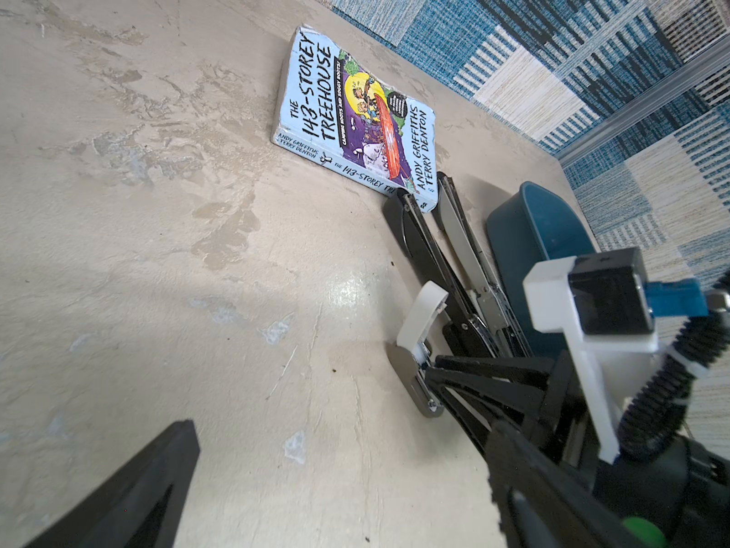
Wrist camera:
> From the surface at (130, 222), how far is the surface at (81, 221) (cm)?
2.4cm
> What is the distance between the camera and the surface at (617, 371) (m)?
0.159m
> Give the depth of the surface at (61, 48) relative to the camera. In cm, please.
19.6cm
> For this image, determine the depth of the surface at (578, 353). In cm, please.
16.0cm
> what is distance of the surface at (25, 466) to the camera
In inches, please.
4.9in
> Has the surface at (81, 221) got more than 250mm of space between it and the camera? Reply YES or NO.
NO
